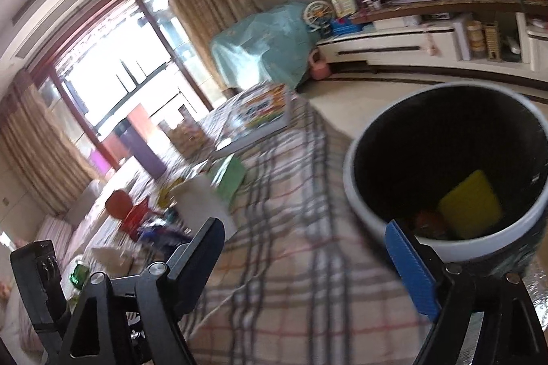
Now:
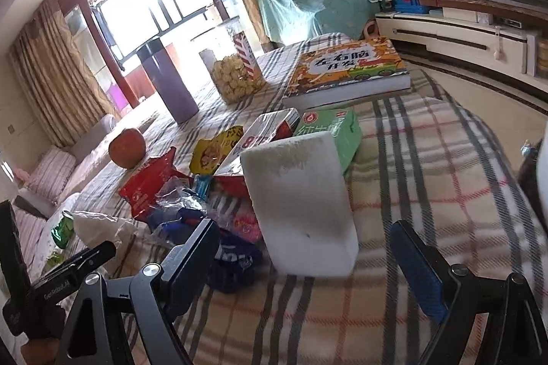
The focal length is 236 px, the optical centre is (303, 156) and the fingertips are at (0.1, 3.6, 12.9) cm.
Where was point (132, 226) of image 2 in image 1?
[131, 250]
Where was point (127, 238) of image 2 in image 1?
[128, 258]
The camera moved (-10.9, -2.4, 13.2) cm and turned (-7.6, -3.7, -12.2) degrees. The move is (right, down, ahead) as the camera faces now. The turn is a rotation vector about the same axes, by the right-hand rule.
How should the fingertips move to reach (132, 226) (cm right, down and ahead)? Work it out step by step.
Same point in image 1: (131, 250)
Lens distortion: too large to triangulate
Estimated depth ≈ 22.9 cm
Right of the camera ≈ -21.5 cm
Down from the camera ≈ 8.7 cm
From the fingertips = (right, down, depth) - fingertips = (-21.5, 8.7, 22.9) - (0.1, 3.6, 12.9) = (-21.6, 5.1, 10.0) cm
Is that point where the fingertips would close? no
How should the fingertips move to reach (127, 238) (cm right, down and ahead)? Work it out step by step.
Same point in image 1: (128, 258)
Lens distortion: too large to triangulate
Estimated depth ≈ 21.0 cm
Right of the camera ≈ -20.9 cm
Down from the camera ≈ 9.6 cm
From the fingertips = (right, down, depth) - fingertips = (-20.9, 9.6, 21.0) - (0.1, 3.6, 12.9) = (-21.0, 6.0, 8.1) cm
Is that point where the fingertips would close? no
